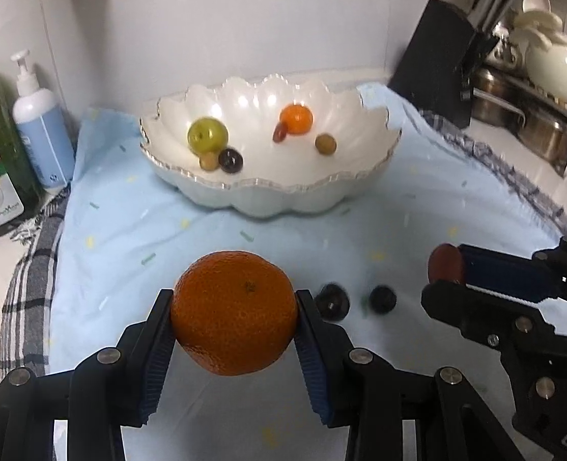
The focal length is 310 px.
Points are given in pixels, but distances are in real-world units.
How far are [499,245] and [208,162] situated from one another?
33.3 cm

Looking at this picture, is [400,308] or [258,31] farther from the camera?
[258,31]

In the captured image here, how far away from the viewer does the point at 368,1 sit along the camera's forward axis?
0.447m

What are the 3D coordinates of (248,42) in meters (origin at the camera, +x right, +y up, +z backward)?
(-0.042, 0.276, -0.399)

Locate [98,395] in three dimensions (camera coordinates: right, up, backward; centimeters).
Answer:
(-4.1, -4.0, -5.7)

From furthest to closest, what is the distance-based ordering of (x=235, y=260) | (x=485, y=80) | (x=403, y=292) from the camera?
(x=485, y=80)
(x=403, y=292)
(x=235, y=260)

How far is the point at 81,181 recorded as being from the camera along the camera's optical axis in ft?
1.046

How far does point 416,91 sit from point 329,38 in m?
0.189

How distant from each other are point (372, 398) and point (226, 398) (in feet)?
0.444

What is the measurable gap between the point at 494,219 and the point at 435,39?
0.323 metres

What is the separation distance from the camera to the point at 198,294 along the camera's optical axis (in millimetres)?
95

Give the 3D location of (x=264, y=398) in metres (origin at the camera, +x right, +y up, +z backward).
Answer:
(-0.008, -0.104, -0.175)

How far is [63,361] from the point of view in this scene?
16.9 centimetres

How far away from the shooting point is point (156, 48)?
0.335 m

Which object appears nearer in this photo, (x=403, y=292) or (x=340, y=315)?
(x=340, y=315)

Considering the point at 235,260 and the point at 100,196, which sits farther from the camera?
the point at 100,196

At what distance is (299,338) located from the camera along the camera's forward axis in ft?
0.348

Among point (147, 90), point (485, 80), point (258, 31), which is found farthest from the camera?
point (485, 80)

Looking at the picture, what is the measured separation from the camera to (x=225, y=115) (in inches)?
16.05

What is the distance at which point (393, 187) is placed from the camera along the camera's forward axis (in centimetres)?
34.4

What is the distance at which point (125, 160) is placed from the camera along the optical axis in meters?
0.358

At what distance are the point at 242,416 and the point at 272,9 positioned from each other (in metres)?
0.488

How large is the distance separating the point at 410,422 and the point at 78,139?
0.464 m
